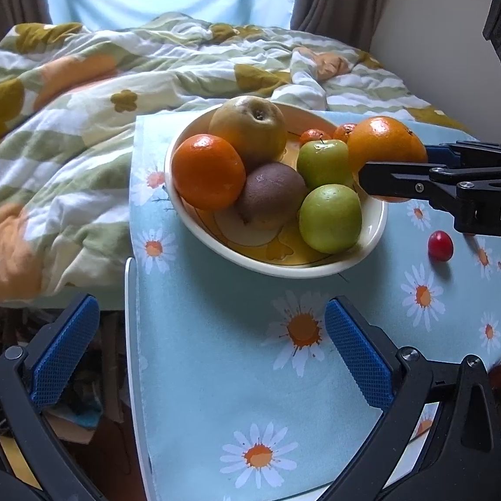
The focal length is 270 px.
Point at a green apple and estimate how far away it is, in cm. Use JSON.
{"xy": [330, 218], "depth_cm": 17.1}
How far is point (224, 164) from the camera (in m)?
0.185
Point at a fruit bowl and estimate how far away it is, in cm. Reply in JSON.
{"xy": [279, 252], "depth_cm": 20.5}
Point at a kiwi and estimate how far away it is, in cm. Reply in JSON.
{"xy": [274, 191], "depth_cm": 19.4}
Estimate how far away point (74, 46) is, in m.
0.602
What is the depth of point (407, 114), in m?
0.598
